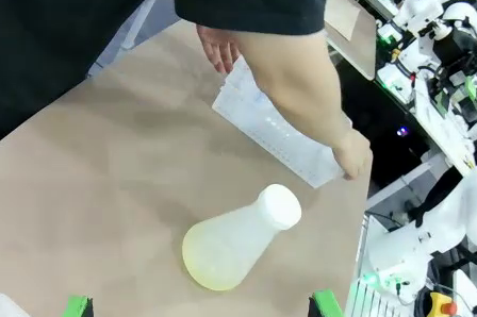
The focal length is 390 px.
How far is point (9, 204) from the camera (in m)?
0.44
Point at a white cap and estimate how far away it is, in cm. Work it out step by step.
Location: (279, 203)
Edge pixels: (264, 189), (296, 222)
Size in pixels = sqrt((296 - 264)**2 + (222 - 189)**2) = 46 px
Physical size ~ 5.1 cm
Distance from the camera = focal length * physical size / size in pixels = 390 * 5.1 / 46 = 43.2 cm
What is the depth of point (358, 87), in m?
1.92
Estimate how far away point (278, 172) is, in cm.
72.8
